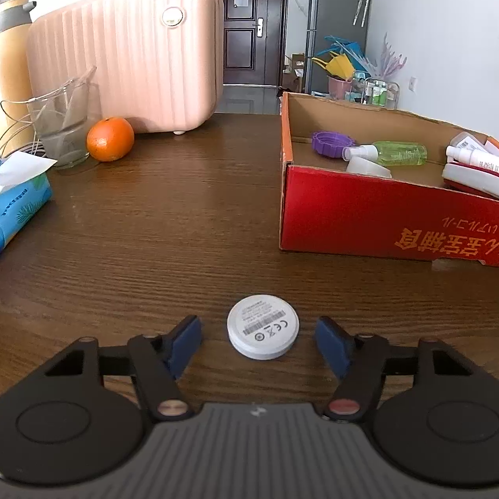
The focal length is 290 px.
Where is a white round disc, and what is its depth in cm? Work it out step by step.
Pixel: (263, 332)
Edges: (226, 327), (299, 327)
Apparent size = 299 − 226 = 73 px
Actual size ≈ 4.1 cm
Distance from the camera = focal length × actual size ÷ apparent size = 290 × 4.1 ÷ 73 = 16.3 cm
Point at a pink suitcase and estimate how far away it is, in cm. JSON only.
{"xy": [135, 55], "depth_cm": 29.7}
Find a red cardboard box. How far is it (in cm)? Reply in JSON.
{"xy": [399, 220], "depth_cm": 18.7}
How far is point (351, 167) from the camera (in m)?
0.267
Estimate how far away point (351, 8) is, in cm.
194.7
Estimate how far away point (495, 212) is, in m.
0.170
